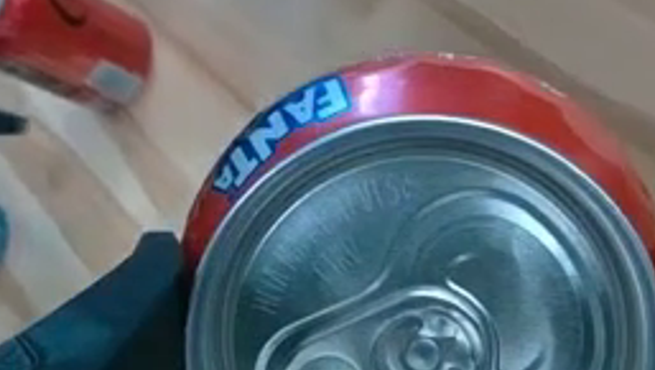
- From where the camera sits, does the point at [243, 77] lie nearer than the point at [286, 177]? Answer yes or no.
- No
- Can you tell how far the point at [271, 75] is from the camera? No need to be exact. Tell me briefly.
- 494 millimetres, roughly.
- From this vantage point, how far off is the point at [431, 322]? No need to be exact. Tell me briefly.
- Close to 93 millimetres.
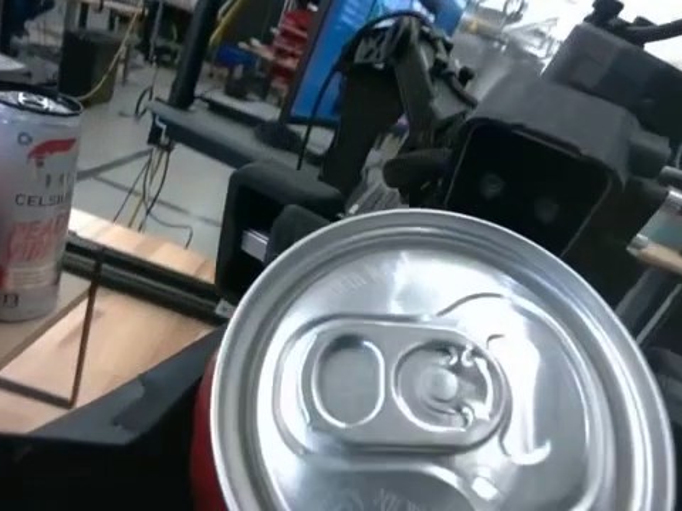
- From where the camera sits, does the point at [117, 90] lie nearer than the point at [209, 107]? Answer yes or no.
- No
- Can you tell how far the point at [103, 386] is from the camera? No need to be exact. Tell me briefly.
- 486 millimetres, roughly.
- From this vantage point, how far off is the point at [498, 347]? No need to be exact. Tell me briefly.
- Close to 67 millimetres.
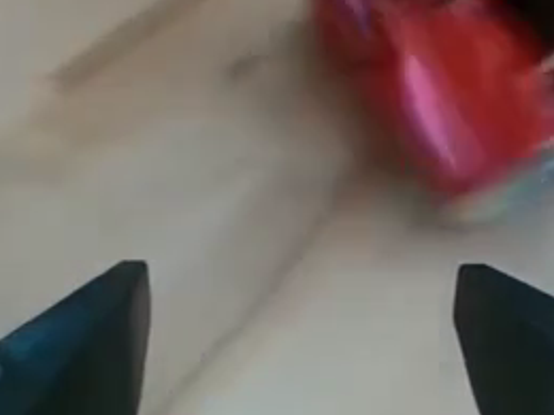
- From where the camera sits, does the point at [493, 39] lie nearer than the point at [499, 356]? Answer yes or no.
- No
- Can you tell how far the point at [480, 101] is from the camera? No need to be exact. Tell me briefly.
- 254 millimetres, roughly.
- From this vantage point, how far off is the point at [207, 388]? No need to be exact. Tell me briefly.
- Close to 236 millimetres.
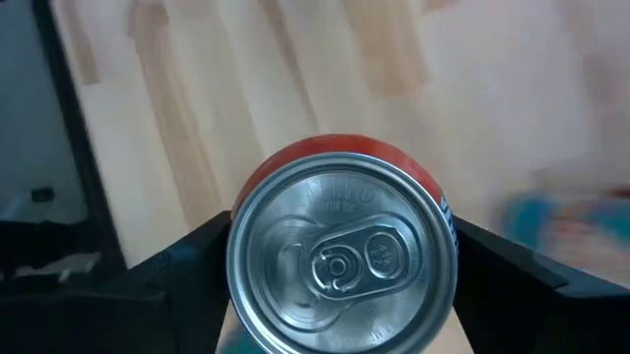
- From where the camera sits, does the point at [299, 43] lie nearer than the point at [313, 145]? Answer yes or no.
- No
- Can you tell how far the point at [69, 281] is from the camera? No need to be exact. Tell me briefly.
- 245 millimetres, roughly.
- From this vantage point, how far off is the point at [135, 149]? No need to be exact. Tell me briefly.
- Close to 266 millimetres.
